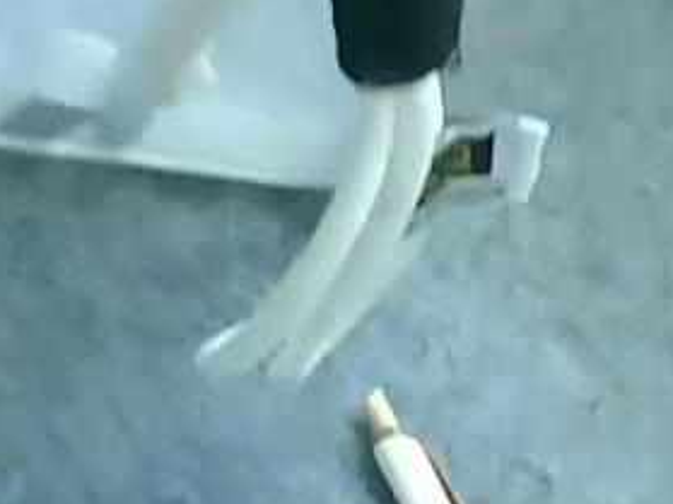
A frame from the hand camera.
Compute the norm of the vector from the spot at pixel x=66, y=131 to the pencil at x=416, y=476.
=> roughly 0.126 m
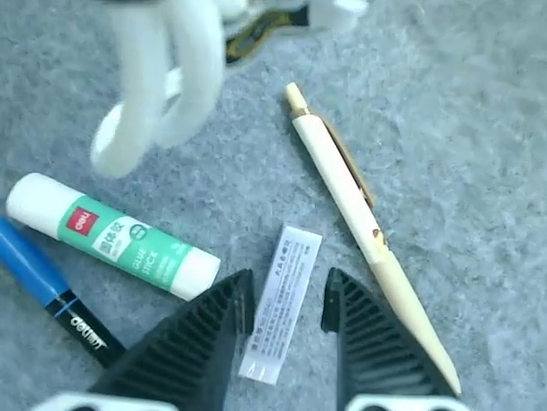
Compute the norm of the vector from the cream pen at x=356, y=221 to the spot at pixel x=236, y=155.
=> roughly 0.056 m
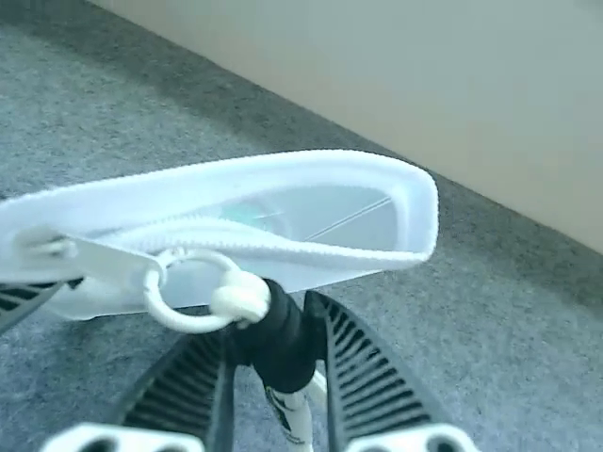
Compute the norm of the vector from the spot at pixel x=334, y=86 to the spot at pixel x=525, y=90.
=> roughly 0.193 m
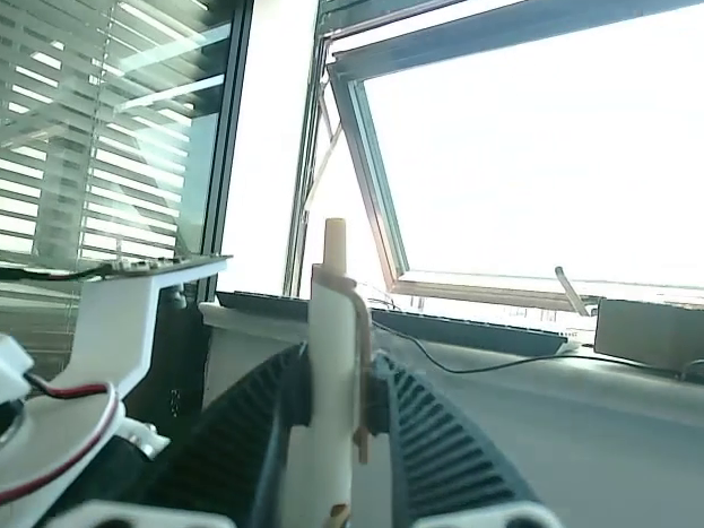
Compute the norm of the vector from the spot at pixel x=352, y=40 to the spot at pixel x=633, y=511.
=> roughly 0.715 m
